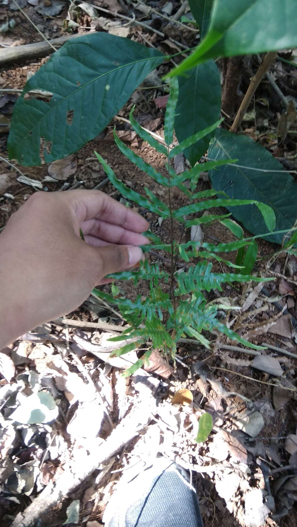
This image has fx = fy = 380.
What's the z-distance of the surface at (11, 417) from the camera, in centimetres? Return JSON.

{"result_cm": 40.4}

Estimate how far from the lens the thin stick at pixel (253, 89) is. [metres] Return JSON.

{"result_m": 0.409}

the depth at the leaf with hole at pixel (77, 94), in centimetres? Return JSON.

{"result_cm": 38.0}

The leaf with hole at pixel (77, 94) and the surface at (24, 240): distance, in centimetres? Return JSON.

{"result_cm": 17.1}

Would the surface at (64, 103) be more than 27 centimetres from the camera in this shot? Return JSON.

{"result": true}

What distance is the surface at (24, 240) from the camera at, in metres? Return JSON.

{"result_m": 0.306}

